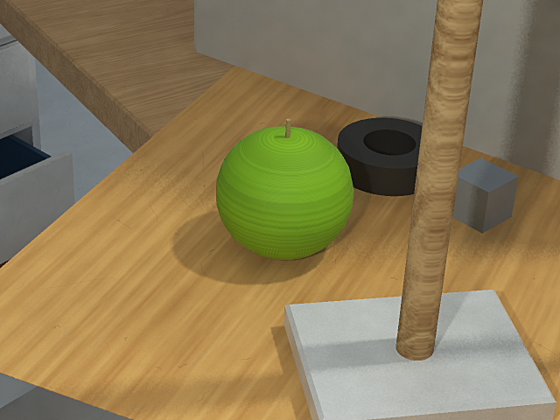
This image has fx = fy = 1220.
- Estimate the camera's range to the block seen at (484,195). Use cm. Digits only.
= 68.2
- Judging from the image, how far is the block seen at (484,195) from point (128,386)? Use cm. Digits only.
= 23.4
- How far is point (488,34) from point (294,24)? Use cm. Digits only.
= 14.3
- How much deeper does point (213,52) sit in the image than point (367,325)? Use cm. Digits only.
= 27.8
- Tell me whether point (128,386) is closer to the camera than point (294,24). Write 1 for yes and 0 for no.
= 1
